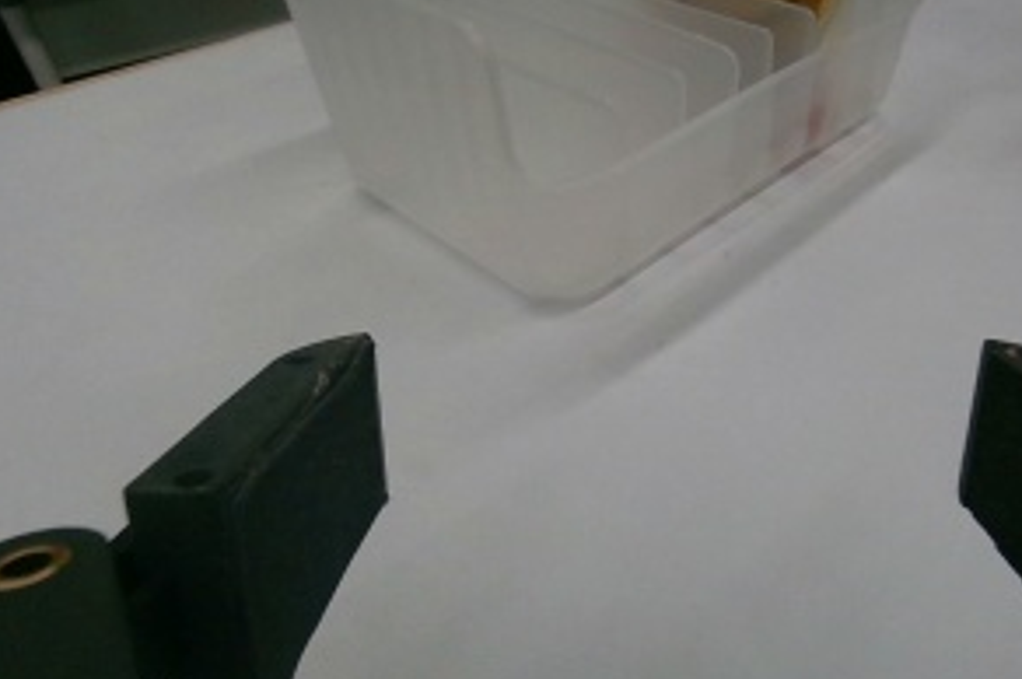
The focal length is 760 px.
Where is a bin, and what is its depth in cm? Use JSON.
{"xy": [435, 110], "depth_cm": 22.7}
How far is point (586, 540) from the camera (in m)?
0.186
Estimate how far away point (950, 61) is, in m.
0.398
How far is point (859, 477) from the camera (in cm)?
19.9
